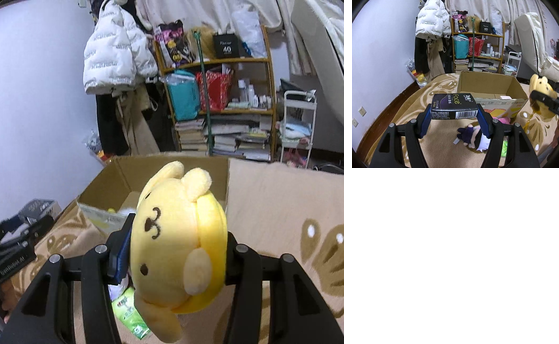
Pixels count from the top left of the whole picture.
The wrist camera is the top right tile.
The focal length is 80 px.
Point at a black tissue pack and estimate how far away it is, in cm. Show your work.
Pixel: (454, 106)
Opposite edges: (430, 106), (477, 106)
Apparent size = 477 - 430 = 47 px
Real size: about 6.3 cm
Depth = focal length * real size / apparent size = 80 * 6.3 / 47 = 10.7 cm
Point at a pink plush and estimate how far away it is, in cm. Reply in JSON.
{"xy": [503, 119], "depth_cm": 21.0}
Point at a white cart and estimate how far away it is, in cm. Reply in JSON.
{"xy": [512, 64], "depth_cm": 92.6}
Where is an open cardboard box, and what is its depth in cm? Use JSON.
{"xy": [494, 101], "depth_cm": 19.0}
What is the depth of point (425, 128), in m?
0.076
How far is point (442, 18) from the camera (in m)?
0.667
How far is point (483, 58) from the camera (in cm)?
102.9
